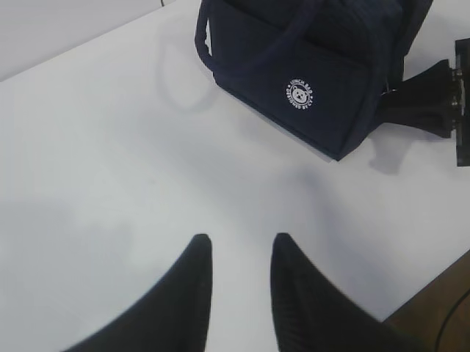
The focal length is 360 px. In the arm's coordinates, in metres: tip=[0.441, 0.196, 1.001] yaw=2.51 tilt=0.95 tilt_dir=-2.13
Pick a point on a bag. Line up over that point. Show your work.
Bag: pixel (312, 64)
Where the gripper would land: (263, 351)
Error right in the image ≈ 0.054 m
Error up in the image ≈ 0.222 m
Image right, in the arm's axes = (cos(yaw), sin(yaw)) = (cos(2.51), sin(2.51)) = (-0.807, 0.590)
Image up, in the arm's axes = (-sin(yaw), cos(yaw)) = (-0.590, -0.807)
Move = error right × image right + error up × image up = 0.054 × (-0.807, 0.590) + 0.222 × (-0.590, -0.807) = (-0.175, -0.147) m
Goal = tip + move = (0.441, 0.196) + (-0.175, -0.147) = (0.266, 0.049) m
Distance to move = √((-0.175)² + (-0.147)²) = 0.229 m
Lined up already (within 0.02 m)? 0.229 ≥ 0.02, so no
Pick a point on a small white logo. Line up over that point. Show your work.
Small white logo: pixel (299, 92)
Where the gripper would land: (263, 351)
Error right in the image ≈ 0.045 m
Error up in the image ≈ 0.228 m
Image right, in the arm's axes = (cos(yaw), sin(yaw)) = (cos(2.51), sin(2.51)) = (-0.807, 0.590)
Image up, in the arm's axes = (-sin(yaw), cos(yaw)) = (-0.590, -0.807)
Move = error right × image right + error up × image up = 0.045 × (-0.807, 0.590) + 0.228 × (-0.590, -0.807) = (-0.171, -0.157) m
Goal = tip + move = (0.441, 0.196) + (-0.171, -0.157) = (0.270, 0.039) m
Distance to move = √((-0.171)² + (-0.157)²) = 0.232 m
Lined up already (within 0.02 m)? 0.232 ≥ 0.02, so no
